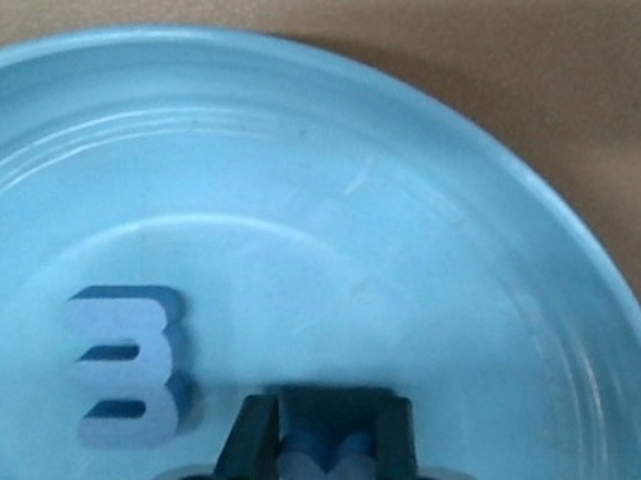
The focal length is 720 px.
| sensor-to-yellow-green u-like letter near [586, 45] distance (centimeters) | No yellow-green u-like letter in view |
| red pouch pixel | Red pouch not visible |
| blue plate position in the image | [383, 159] |
